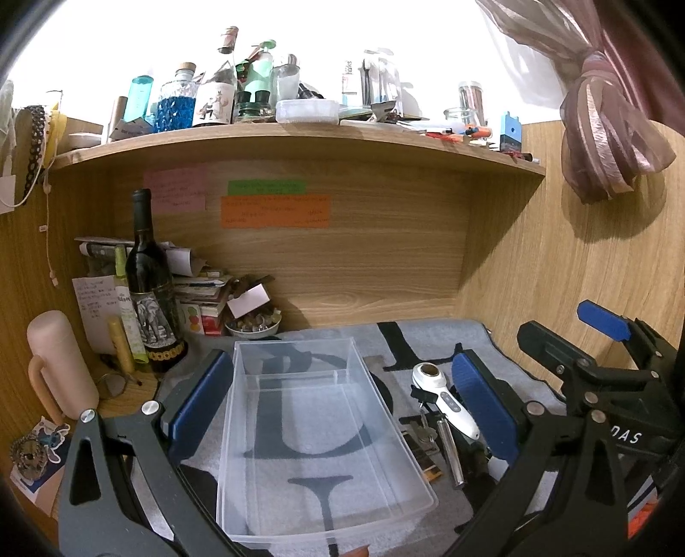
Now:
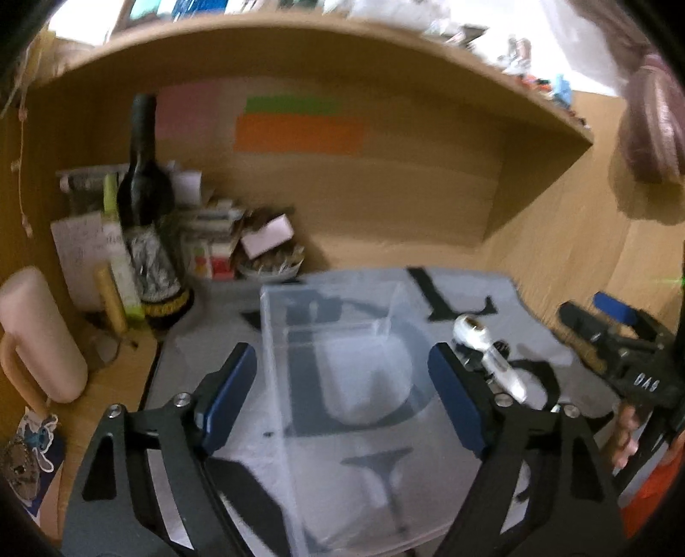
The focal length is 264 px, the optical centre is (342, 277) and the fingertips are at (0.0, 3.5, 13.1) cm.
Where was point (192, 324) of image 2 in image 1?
[185, 370]
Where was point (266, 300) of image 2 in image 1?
[238, 351]
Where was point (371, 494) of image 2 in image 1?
[309, 508]
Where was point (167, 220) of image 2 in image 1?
[163, 288]
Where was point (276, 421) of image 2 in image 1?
[241, 446]
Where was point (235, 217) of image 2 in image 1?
[220, 285]
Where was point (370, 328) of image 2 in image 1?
[333, 377]
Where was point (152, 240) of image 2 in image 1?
[152, 302]
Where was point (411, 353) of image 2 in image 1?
[367, 398]
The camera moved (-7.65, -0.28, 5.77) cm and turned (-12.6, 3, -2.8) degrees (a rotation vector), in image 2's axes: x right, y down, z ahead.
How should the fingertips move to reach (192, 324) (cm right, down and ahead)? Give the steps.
In image 1: (185, 370)
Lens distortion: too large to triangulate
Depth ≈ 28.4 cm
Right of the camera ≈ -18.6 cm
Down from the camera ≈ 5.8 cm
From the fingertips = (right, down, depth) - fingertips = (-18.6, 5.8, 28.4) - (0.0, 3.5, 13.1) = (-18.6, 2.3, 15.3) cm
Is that point where the fingertips would close? no
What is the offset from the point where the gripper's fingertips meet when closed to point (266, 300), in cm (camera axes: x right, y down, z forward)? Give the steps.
In image 1: (238, 351)
Lens distortion: too large to triangulate
Depth ≈ 25.7 cm
Right of the camera ≈ -7.6 cm
Down from the camera ≈ 2.3 cm
From the fingertips = (right, down, depth) - fingertips = (-7.6, 2.3, 25.7) - (0.0, 3.5, 13.1) = (-7.6, -1.2, 12.6) cm
Is that point where the fingertips would close? no
